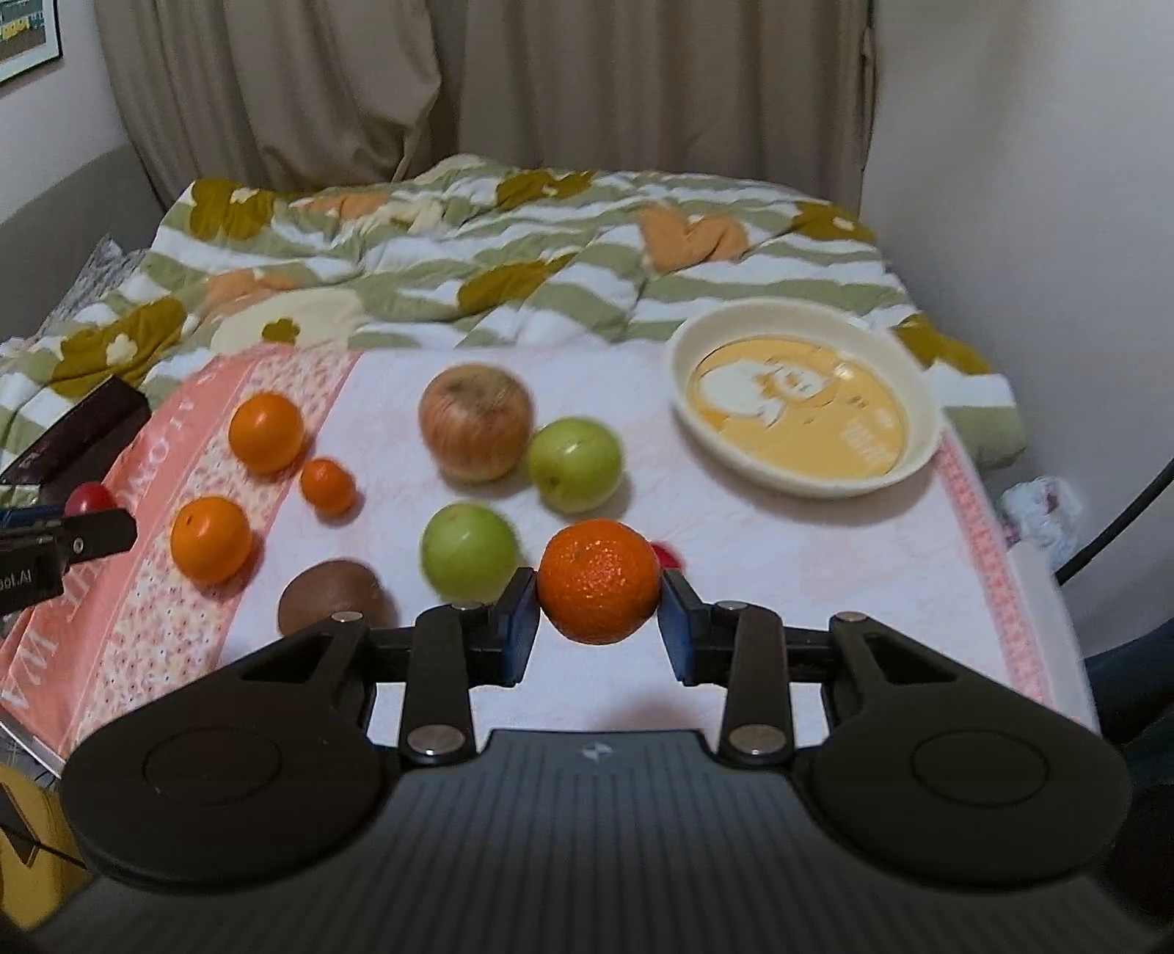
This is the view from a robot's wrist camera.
If the photo were cut vertically halfway between the apple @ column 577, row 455 and the kiwi, would the apple be on the left or right piece?
A. right B. left
A
If a card slides sideways across the lens and the kiwi is still visible after the apple is hidden, which side did the card come from, right or left?
A. right B. left
A
